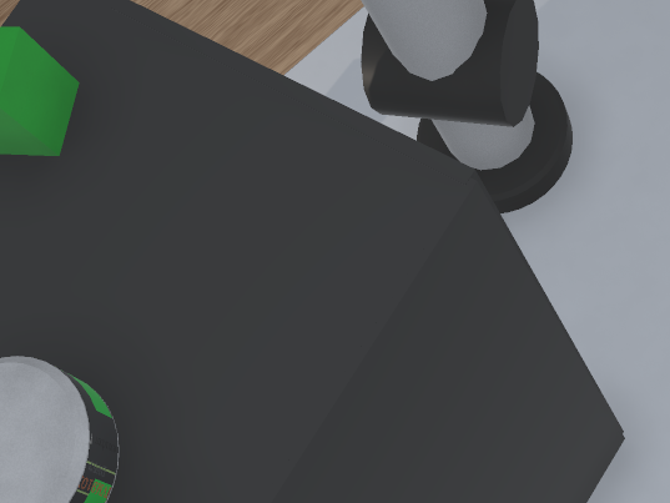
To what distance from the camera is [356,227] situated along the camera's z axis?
0.583m

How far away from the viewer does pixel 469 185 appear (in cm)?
57.2

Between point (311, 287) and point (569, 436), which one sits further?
point (569, 436)

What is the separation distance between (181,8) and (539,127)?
1351 mm

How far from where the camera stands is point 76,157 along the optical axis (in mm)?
648

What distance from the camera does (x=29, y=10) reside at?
0.693 m

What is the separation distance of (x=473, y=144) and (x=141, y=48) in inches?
17.03

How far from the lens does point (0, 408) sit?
0.568 m

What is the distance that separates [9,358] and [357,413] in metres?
0.154

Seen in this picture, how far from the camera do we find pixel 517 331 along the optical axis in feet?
2.289

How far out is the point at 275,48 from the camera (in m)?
2.218

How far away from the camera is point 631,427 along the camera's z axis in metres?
1.001

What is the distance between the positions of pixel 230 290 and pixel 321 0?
168.9cm

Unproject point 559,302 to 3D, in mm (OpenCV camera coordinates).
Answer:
(182, 41, 1056)

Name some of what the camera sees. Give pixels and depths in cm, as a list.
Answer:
- can [15,459]: 55.6 cm

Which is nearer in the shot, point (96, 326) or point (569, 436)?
point (96, 326)

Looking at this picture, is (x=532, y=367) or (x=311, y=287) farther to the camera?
(x=532, y=367)

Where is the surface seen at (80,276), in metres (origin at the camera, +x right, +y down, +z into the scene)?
(-0.120, 0.012, 0.622)
